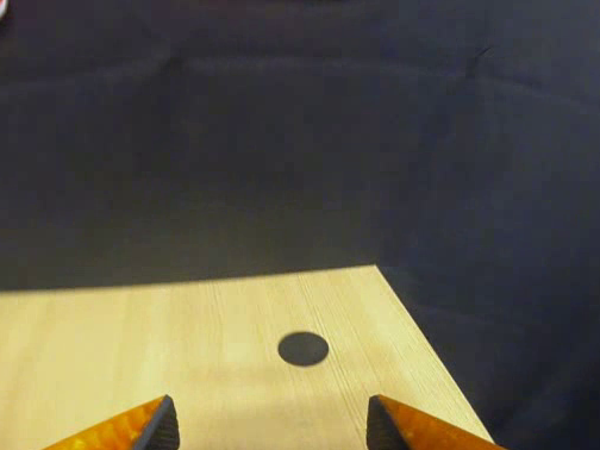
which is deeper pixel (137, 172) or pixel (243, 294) pixel (243, 294)
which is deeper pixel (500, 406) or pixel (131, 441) pixel (500, 406)
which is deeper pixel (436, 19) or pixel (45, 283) pixel (45, 283)
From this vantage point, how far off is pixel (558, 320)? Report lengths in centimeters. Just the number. 49.4
